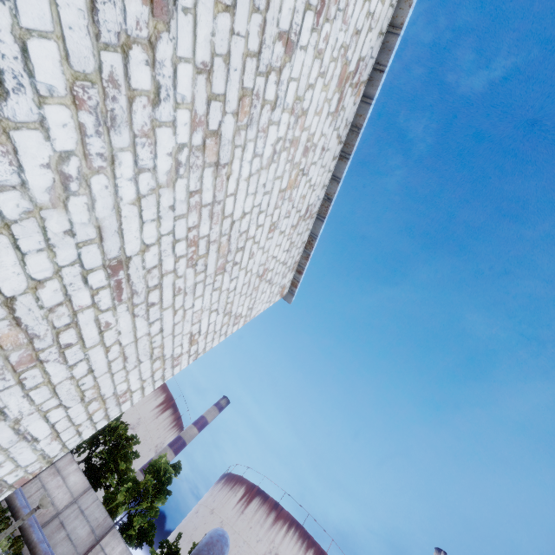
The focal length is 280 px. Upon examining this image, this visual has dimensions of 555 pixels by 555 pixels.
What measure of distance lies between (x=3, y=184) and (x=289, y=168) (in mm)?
4368

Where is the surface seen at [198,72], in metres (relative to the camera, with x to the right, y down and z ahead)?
(-0.89, -2.30, 3.11)

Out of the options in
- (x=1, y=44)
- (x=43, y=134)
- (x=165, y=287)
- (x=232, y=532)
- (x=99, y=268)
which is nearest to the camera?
(x=1, y=44)

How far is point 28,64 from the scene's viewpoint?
2.10 m

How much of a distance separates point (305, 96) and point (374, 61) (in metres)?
2.30

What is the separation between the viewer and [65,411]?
4.62 m

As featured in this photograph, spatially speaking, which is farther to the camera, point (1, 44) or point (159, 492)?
point (159, 492)

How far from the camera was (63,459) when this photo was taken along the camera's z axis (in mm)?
18578

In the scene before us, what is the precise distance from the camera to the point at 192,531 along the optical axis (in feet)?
233

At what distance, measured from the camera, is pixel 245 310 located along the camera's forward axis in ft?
26.6

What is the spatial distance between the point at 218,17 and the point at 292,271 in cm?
694

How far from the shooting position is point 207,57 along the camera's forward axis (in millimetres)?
3102

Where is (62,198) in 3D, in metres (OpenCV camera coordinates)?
(-2.16, -0.80, 2.79)

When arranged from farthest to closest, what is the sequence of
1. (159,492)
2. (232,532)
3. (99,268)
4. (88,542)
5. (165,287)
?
(232,532)
(159,492)
(88,542)
(165,287)
(99,268)

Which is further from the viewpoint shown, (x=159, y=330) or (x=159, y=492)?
(x=159, y=492)

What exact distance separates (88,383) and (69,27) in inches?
188

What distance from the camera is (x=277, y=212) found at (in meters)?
6.26

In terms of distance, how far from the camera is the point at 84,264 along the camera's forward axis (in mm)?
3387

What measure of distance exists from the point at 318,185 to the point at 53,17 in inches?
225

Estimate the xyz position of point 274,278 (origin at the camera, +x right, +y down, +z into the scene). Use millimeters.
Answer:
(-92, 39, 8398)

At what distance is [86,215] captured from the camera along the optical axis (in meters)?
3.07

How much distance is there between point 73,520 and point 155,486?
5.20 meters
